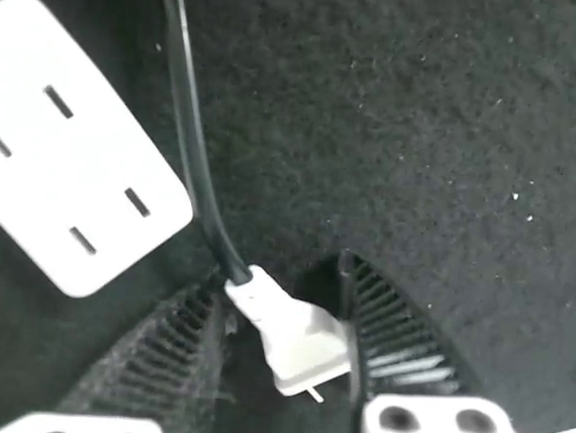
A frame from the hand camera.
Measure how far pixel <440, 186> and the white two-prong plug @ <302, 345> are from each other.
2.3 inches
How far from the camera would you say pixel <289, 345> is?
4.3 inches
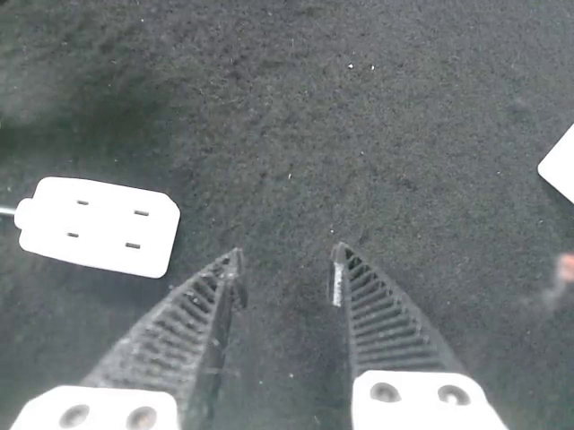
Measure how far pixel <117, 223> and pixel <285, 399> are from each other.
3.5 inches
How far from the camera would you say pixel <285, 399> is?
6.0 inches
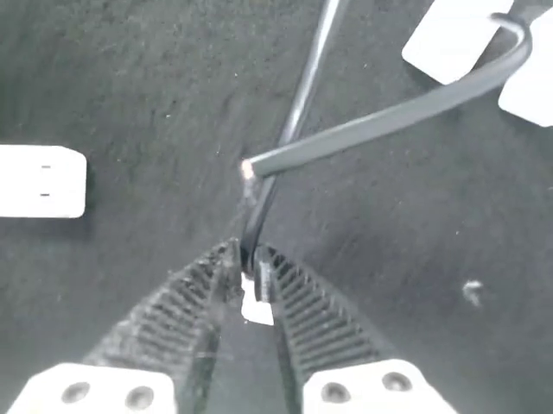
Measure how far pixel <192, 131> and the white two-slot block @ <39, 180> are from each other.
2.7 inches
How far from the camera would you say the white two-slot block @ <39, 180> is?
6.5 inches
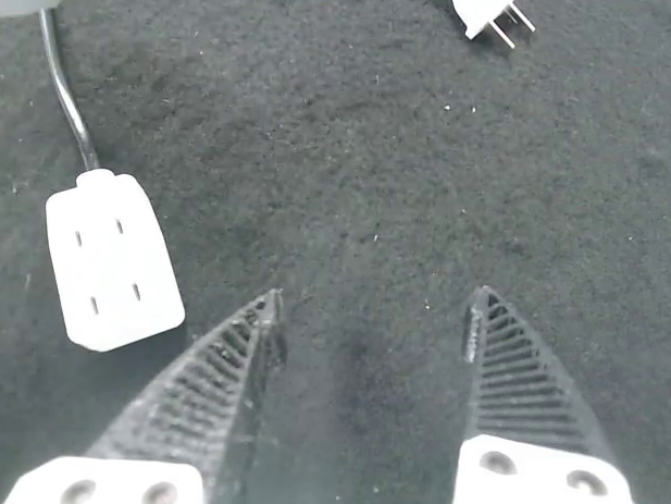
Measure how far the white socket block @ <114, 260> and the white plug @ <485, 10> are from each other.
6.4 inches
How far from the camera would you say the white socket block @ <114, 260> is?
5.5 inches
